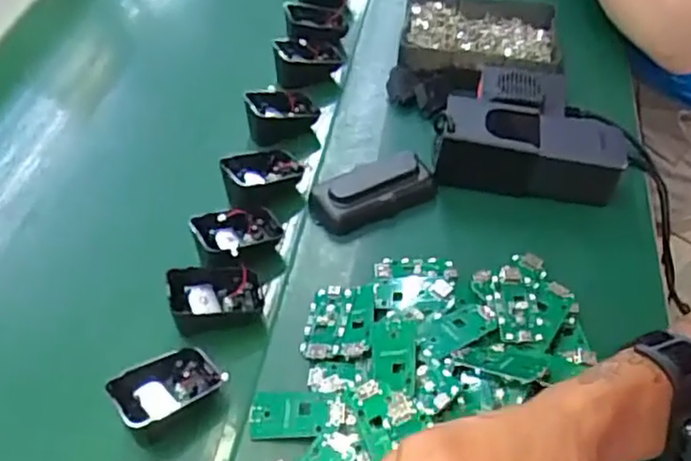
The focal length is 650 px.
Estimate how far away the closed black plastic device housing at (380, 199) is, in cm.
55.6
